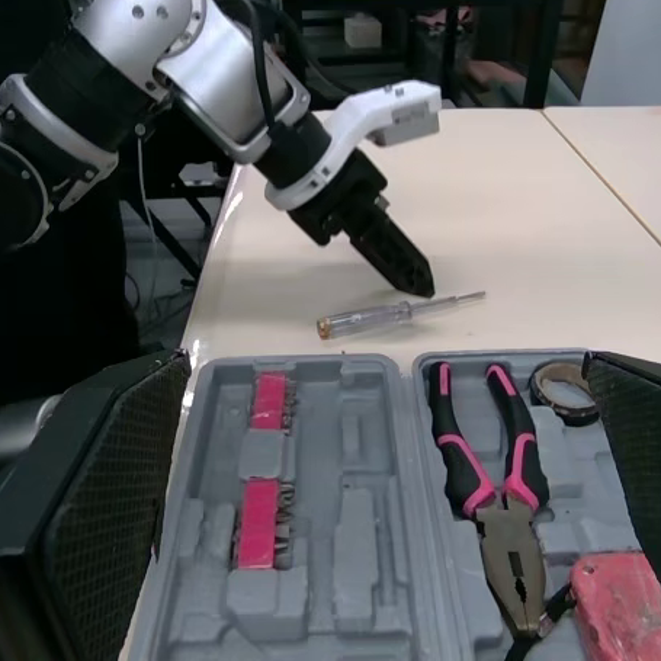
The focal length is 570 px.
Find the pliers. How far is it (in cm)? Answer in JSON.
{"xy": [512, 555], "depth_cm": 25.1}
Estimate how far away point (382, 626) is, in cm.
22.4
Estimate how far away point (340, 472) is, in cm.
28.7
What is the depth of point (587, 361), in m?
0.102
